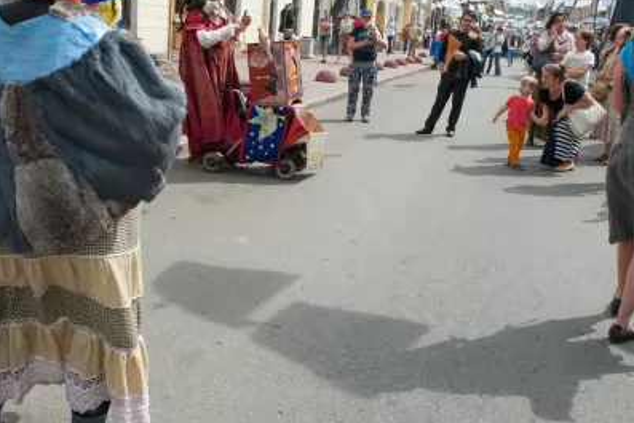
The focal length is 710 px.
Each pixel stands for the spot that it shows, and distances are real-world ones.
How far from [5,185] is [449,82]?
8.63 meters

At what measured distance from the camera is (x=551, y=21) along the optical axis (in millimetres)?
10393

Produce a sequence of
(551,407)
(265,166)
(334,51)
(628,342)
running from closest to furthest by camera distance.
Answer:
(551,407) → (628,342) → (265,166) → (334,51)

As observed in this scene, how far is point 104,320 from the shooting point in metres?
2.10

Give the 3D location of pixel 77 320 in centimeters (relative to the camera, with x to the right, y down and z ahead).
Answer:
(-72, 33, 214)

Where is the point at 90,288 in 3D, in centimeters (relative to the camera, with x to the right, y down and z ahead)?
(-66, 22, 207)

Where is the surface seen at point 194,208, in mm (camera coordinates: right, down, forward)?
(-993, -27, 5712)

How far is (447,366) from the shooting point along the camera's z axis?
333 cm

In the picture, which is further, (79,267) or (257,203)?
(257,203)

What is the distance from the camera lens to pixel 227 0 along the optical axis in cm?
2132

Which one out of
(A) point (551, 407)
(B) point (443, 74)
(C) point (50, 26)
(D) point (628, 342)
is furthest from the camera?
(B) point (443, 74)

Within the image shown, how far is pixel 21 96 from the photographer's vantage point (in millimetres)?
1813

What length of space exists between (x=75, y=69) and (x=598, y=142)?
32.8ft

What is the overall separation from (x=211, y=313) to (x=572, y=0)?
44.1m

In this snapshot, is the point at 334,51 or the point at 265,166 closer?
the point at 265,166

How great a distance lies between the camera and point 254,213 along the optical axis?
18.7ft

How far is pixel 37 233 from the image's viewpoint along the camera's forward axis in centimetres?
188

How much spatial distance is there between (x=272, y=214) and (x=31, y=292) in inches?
140

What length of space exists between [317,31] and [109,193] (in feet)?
97.9

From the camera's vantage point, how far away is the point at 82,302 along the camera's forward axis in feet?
6.95

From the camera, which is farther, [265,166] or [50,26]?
[265,166]

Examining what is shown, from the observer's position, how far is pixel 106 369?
2.17 metres

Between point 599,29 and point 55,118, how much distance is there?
40.6 metres
